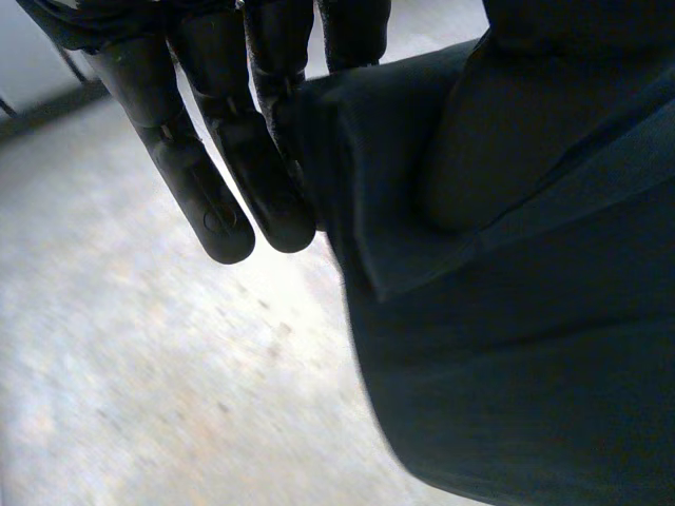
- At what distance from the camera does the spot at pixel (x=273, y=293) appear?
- 684 millimeters
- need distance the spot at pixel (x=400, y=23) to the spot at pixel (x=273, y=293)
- 948 millimeters
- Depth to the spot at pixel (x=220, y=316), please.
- 673 millimeters
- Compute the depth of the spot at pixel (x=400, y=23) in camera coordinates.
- 1200 millimeters
